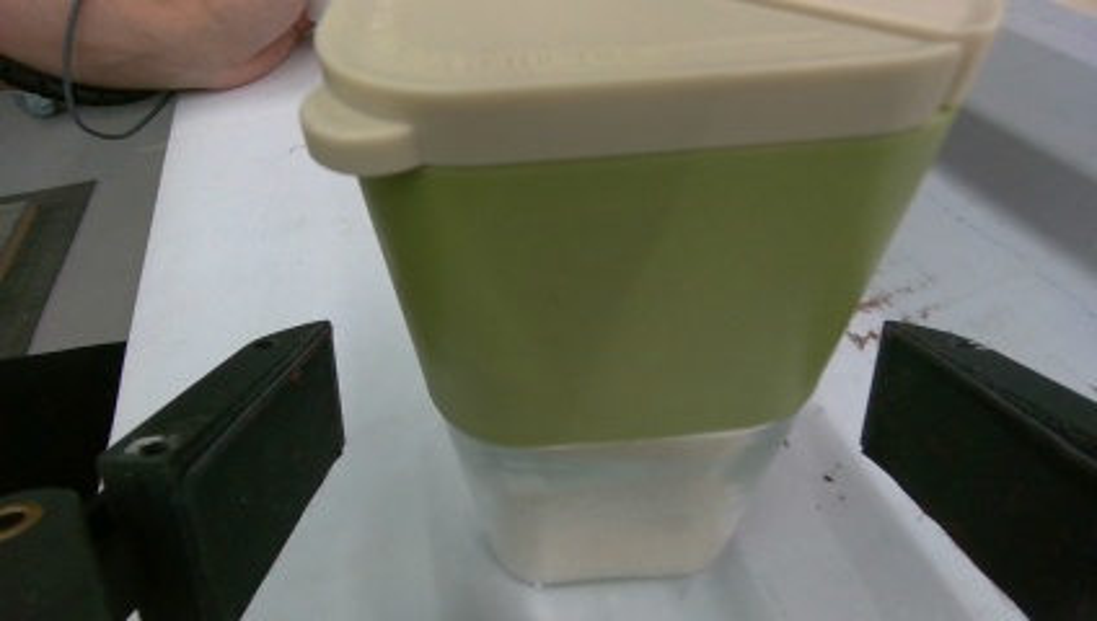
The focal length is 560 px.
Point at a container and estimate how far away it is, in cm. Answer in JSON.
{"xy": [637, 164], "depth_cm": 4.7}
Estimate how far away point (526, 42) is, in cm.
4.6
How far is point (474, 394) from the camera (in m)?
0.072
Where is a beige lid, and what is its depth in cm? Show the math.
Location: (469, 84)
Endpoints: (319, 87), (961, 87)
Size in the image = 961 − 319 = 642 px
Real size ≈ 5.2 cm
Distance = focal length × real size ÷ size in the image = 560 × 5.2 ÷ 642 = 4.5 cm
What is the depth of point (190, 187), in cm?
25.1
